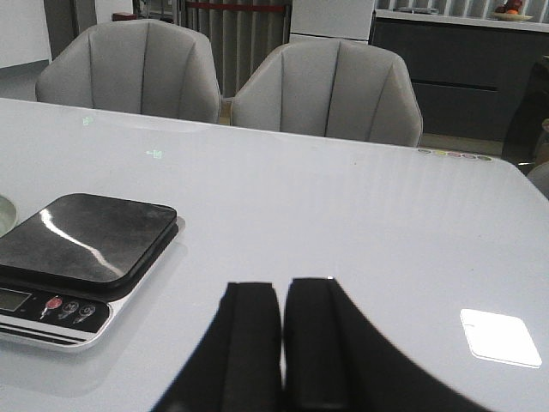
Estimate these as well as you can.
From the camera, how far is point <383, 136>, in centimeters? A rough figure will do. 109
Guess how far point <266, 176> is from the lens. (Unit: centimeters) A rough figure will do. 68
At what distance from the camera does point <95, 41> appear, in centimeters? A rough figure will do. 118
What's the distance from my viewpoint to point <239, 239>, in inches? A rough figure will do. 20
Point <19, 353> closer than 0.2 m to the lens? no
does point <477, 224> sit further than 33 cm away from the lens yes
